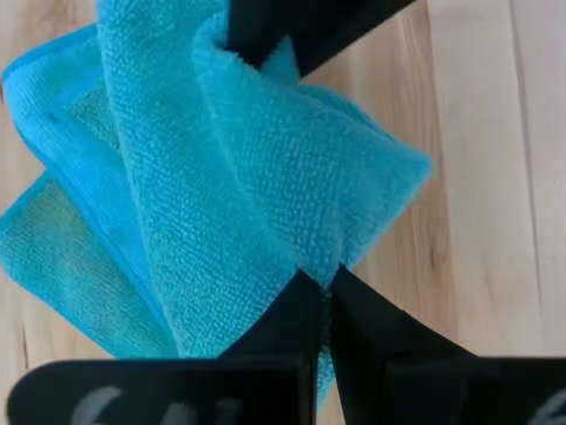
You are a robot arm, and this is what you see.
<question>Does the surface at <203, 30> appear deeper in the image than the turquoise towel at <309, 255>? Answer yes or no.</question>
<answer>Yes.</answer>
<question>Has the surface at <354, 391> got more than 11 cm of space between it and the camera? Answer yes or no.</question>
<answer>No.</answer>
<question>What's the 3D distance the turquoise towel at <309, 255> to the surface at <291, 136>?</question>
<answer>It comes to 3.1 cm.</answer>
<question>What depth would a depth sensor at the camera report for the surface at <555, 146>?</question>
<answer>The camera is 19.5 cm from the surface at <555, 146>.</answer>
